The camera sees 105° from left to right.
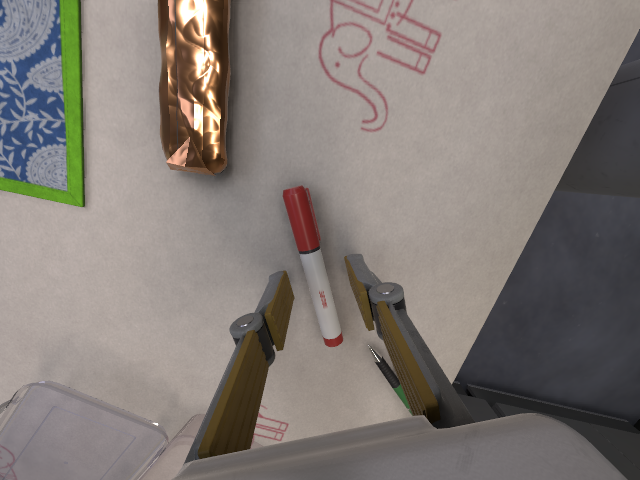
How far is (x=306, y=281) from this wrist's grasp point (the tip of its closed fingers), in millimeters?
43

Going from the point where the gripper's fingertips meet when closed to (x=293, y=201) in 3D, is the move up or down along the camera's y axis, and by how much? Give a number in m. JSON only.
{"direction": "up", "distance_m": 0.060}

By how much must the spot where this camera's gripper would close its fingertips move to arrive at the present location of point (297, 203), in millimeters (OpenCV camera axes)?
(-15, -59, 5)

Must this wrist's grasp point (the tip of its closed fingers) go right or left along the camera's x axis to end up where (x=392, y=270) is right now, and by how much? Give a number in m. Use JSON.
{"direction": "right", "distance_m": 0.062}

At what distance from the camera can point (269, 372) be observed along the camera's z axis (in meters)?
0.235

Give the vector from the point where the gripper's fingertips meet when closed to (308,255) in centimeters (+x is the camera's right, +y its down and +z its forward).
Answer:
(-0.8, -2.2, 1.7)

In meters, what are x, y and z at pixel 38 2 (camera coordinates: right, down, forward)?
(-0.174, -0.147, 0.153)

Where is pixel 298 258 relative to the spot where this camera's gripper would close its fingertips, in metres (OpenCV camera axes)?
(-0.017, -0.018, 0.036)

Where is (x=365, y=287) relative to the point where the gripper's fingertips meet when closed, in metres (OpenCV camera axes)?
(0.026, -0.007, -0.033)

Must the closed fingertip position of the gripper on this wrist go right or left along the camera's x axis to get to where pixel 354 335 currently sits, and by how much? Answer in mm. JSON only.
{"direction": "right", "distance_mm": 32}

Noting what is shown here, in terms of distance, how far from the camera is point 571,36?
0.166 metres

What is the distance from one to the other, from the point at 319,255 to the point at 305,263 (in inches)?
0.49

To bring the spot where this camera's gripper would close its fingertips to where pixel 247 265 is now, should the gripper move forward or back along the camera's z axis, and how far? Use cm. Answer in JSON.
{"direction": "forward", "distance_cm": 3.6}

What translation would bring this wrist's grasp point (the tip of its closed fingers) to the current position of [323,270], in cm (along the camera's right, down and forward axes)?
(0.3, -1.0, 2.4)

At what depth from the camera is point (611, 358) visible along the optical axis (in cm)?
116.3

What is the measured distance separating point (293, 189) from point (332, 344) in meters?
0.132

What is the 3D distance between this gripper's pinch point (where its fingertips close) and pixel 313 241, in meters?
0.036

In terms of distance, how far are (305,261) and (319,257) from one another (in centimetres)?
1.1

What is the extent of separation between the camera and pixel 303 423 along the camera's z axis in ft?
0.831

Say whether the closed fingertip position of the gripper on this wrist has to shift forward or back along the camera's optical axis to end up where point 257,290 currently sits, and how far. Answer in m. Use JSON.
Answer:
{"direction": "forward", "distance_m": 0.043}
